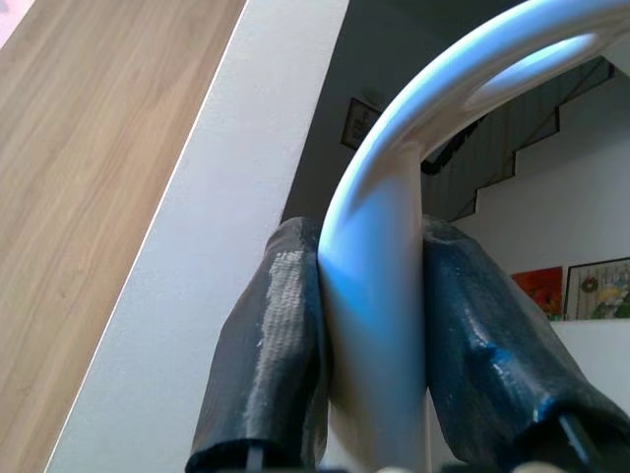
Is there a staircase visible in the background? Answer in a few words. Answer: Yes, at the upper right.
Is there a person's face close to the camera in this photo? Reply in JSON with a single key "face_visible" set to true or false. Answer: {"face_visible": false}
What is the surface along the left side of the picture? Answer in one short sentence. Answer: It is a light brown wood-grain surface.
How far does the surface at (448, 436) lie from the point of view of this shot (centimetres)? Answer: 6.2 centimetres
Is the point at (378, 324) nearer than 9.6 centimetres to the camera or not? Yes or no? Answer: yes
